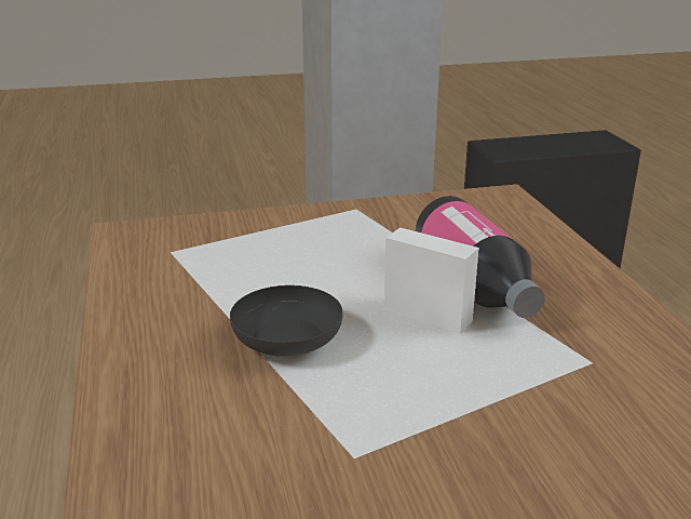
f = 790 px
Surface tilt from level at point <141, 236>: 0°
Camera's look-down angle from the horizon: 27°
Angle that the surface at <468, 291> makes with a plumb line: 0°
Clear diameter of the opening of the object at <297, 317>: 92mm
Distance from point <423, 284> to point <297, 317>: 114mm
